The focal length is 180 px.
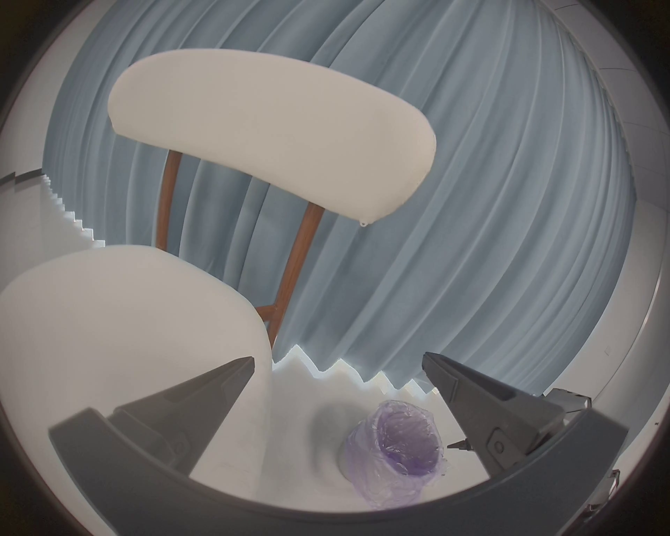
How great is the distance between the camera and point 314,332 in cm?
67.2

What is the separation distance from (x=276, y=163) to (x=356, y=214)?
0.125 m

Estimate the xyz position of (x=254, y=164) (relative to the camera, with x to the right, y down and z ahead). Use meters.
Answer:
(-0.109, -0.141, 0.216)

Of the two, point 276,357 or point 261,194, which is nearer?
point 261,194

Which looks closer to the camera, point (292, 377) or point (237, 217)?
point (237, 217)

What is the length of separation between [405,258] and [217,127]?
0.523 meters

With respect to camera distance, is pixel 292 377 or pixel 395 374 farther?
pixel 395 374

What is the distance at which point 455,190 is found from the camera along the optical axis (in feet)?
1.548

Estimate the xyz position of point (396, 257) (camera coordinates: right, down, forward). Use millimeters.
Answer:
(168, -30, 474)

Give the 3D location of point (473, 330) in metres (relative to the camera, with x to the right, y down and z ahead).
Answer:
(0.589, 0.267, 0.630)

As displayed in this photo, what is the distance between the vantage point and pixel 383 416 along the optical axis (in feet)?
1.263

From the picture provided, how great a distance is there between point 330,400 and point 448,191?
2.690ft

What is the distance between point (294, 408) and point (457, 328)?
0.642 metres

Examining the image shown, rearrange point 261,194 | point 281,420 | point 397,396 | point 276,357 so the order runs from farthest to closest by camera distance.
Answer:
point 397,396
point 276,357
point 281,420
point 261,194

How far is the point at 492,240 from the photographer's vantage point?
49.8 cm

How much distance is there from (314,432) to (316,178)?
68.7cm

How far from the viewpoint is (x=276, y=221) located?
429 mm

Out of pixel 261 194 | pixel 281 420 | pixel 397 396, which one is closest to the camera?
pixel 261 194

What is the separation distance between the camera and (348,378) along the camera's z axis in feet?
2.339

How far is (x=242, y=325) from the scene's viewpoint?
0.742ft

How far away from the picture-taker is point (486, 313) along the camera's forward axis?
0.599 meters

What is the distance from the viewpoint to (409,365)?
68.1 cm

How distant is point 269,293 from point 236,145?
1.323 feet
